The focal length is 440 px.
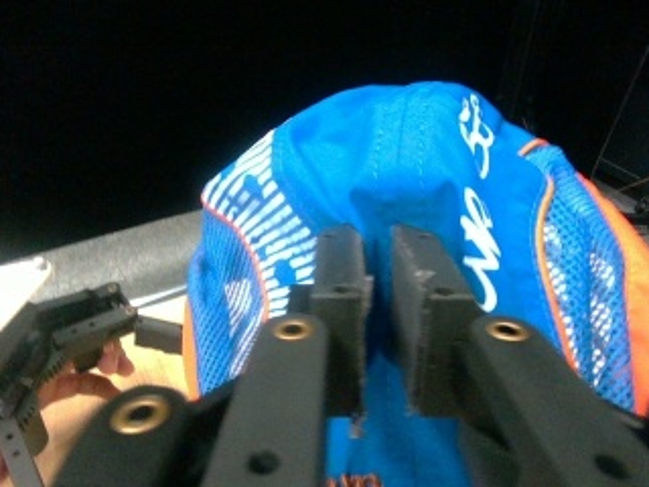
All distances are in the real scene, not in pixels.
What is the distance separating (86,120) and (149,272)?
431mm

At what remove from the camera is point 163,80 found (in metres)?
0.982

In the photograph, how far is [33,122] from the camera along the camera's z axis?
0.928m

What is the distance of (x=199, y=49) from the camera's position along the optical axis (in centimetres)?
97.3

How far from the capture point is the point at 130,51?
919 millimetres

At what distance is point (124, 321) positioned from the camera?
11.16 inches

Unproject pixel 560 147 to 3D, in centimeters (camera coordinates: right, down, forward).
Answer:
(73.4, -29.9, 135.3)

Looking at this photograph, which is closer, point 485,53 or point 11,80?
point 11,80

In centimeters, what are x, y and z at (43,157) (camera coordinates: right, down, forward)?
(-62.4, -19.2, 98.1)

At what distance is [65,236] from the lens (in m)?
1.127

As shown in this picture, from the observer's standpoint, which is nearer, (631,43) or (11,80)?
(11,80)

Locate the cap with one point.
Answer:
(428, 191)

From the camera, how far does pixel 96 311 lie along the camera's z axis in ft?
0.924

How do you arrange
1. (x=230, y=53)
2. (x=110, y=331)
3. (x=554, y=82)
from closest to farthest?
1. (x=110, y=331)
2. (x=230, y=53)
3. (x=554, y=82)

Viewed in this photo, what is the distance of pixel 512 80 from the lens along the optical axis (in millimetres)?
1313

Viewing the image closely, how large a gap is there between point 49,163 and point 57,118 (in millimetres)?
113

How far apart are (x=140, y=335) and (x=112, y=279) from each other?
3.332ft

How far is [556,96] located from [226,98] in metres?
0.961
